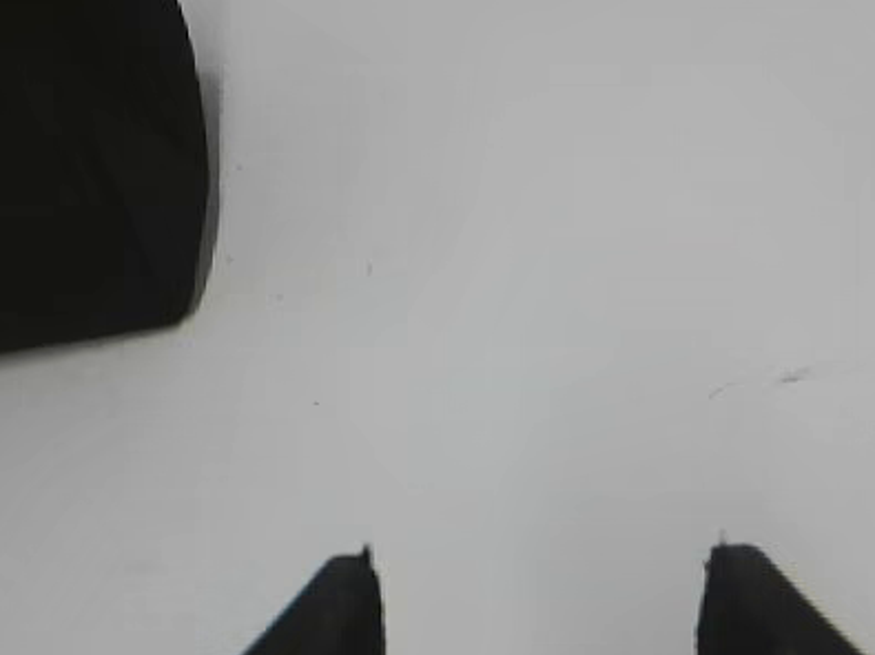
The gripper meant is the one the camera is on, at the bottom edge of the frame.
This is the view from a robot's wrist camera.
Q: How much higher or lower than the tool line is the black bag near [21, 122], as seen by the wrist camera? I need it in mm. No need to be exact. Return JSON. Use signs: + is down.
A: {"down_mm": -14}
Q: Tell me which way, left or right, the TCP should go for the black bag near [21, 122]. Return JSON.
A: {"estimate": "left"}
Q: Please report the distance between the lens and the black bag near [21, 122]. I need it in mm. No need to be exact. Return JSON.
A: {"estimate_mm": 343}
